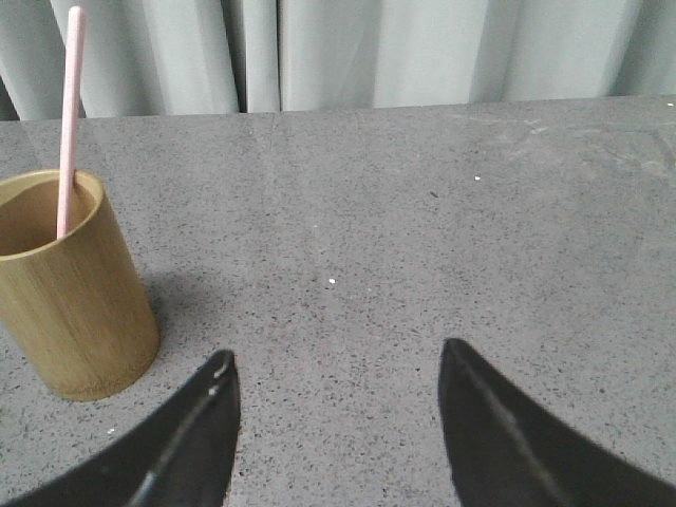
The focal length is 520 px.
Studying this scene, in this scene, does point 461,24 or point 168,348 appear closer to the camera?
point 168,348

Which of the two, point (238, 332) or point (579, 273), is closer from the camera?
point (238, 332)

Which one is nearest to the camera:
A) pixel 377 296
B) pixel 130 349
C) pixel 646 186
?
pixel 130 349

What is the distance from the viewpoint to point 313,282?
421mm

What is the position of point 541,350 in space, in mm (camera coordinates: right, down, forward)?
(144, 76, 366)

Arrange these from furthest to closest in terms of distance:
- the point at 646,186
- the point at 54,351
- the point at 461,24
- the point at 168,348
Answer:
the point at 461,24, the point at 646,186, the point at 168,348, the point at 54,351

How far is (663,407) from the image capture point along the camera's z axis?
0.330m

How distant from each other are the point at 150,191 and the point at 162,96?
0.197 m

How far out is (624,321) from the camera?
38.4 cm

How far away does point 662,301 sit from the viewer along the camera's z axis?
398 mm

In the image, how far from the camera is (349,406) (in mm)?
336

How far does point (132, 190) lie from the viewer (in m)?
0.526

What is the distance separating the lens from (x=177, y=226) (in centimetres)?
48.1

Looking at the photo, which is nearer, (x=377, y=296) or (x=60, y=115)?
(x=377, y=296)

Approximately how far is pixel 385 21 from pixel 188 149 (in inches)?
10.97

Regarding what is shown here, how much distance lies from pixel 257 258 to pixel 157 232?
0.101 meters

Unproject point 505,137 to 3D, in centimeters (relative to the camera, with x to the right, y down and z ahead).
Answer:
(19.2, -11.6, 58.7)

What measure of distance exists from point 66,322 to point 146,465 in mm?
252

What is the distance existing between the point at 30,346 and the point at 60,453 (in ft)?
0.225

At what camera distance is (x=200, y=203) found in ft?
1.666

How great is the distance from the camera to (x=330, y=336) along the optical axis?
37.9cm

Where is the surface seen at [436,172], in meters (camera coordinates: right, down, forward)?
(0.105, -0.071, 0.538)

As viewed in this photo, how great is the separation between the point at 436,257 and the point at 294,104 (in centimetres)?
30.9
